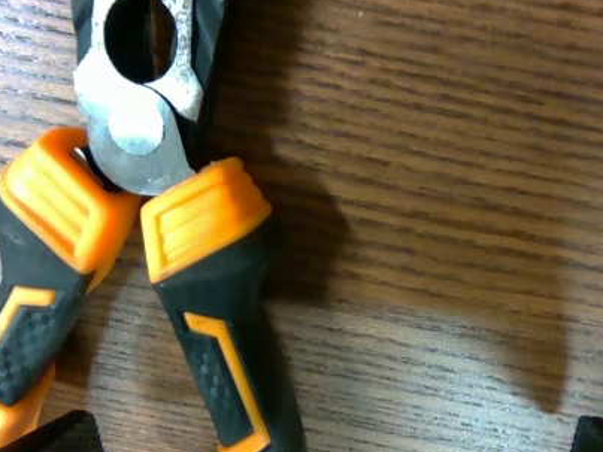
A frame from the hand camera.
In this wrist-cam shot, is the orange-and-black pliers at (61,200) on the left or the right side of the fingers?
[1] left
[2] right
1

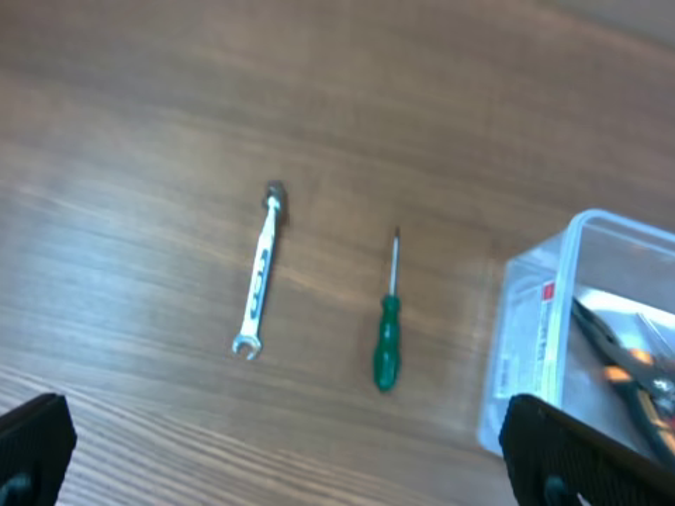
In this wrist-cam shot, is the silver wrench at (248,339) on the left or the right side of the fingers?
[1] left
[2] right
1

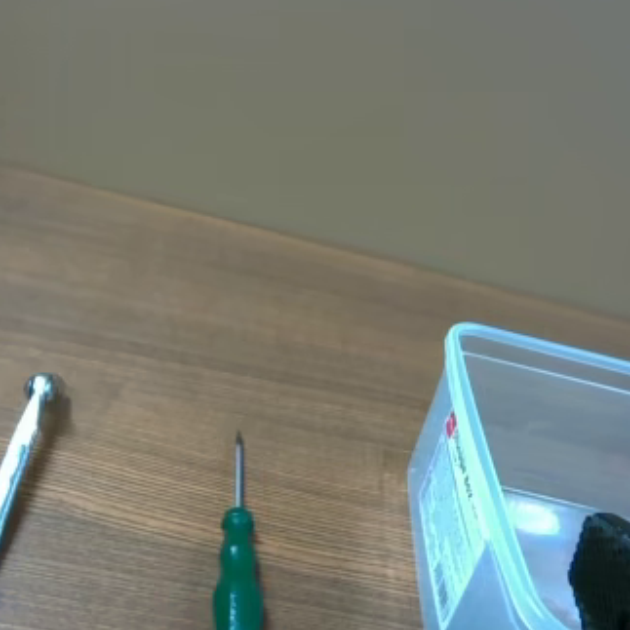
In this wrist-cam shot, is the screwdriver at (236,591) on the left or the right side of the fingers?
[1] left
[2] right
1

